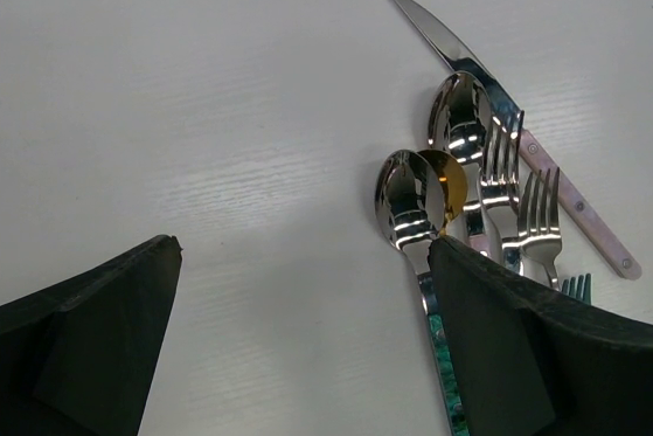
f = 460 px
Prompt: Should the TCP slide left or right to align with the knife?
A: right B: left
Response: A

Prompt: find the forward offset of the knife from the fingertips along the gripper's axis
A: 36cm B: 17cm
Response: B

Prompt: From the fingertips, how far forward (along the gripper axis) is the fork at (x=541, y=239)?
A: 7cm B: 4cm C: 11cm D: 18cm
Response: A

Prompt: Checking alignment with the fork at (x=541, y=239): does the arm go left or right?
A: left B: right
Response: B

